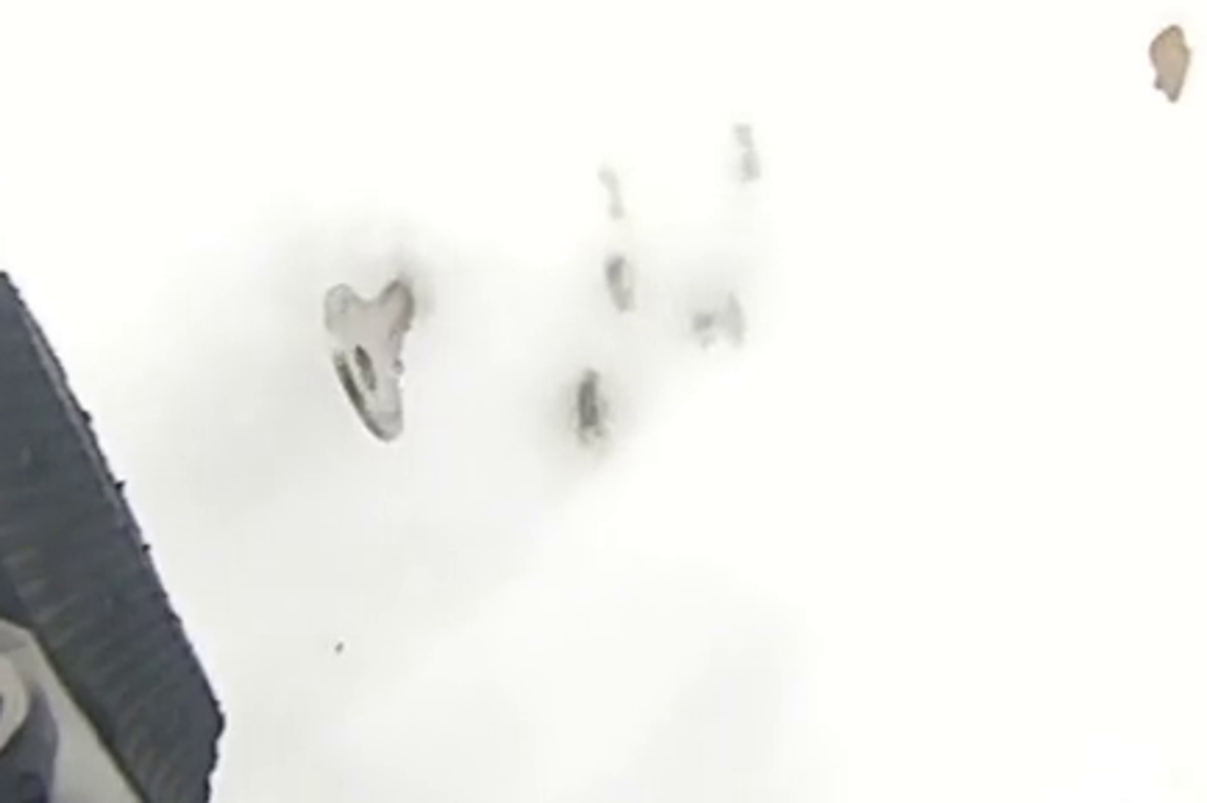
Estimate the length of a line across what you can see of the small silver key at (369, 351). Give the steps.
Actual size ≈ 2.0 cm
Edges: (369, 293), (369, 434)
Size in the image = 434 − 293 = 141 px
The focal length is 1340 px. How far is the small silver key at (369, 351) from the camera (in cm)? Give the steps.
Depth = focal length × actual size / size in the image = 1340 × 2.0 / 141 = 19.0 cm
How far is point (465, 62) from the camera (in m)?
0.19
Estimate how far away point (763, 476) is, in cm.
22.0
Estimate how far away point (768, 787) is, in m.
0.23
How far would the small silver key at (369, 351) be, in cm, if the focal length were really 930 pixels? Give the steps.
Depth = focal length × actual size / size in the image = 930 × 2.0 / 141 = 13.2 cm
